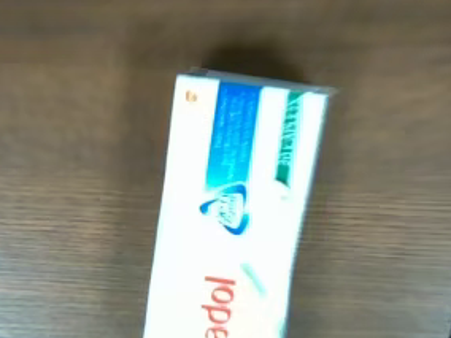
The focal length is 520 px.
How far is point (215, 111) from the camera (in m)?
0.17
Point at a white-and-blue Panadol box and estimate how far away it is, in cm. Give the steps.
Location: (245, 122)
Edges: (157, 231), (295, 256)
Apparent size = √((295 − 157)² + (256 − 231)²) = 140 px
Physical size ≈ 4.8 cm
Distance = focal length × physical size / apparent size = 520 × 4.8 / 140 = 17.8 cm
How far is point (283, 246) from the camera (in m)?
0.18
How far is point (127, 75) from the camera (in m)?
0.20
